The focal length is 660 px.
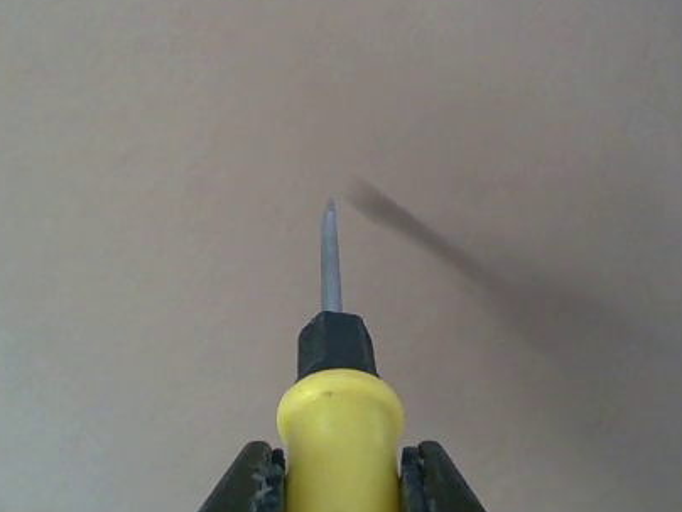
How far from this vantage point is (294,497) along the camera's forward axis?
75mm

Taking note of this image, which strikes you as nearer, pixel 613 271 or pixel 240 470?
pixel 240 470

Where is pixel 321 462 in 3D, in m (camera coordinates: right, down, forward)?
(-0.002, 0.026, 0.084)

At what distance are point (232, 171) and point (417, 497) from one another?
12.9 centimetres

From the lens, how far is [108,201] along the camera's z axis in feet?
0.605

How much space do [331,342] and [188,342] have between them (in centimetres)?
8.4

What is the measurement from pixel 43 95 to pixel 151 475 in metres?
0.111

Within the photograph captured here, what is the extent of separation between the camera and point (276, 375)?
0.180 meters

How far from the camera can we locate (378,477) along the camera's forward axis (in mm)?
80

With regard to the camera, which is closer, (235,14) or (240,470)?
(240,470)

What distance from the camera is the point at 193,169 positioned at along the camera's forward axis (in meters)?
0.185

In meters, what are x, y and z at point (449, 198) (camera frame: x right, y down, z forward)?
(0.030, -0.016, 0.185)

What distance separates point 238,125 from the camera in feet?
0.613

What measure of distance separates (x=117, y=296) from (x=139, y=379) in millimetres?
24

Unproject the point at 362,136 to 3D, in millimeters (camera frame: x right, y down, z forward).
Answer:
(6, -34, 187)

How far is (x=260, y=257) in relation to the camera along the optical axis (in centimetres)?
18.3

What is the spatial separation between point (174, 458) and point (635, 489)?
0.124 meters

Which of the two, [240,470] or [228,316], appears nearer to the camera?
[240,470]

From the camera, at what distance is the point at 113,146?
18.6 cm

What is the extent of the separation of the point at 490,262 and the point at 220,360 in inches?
3.10

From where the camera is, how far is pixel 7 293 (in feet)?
0.596
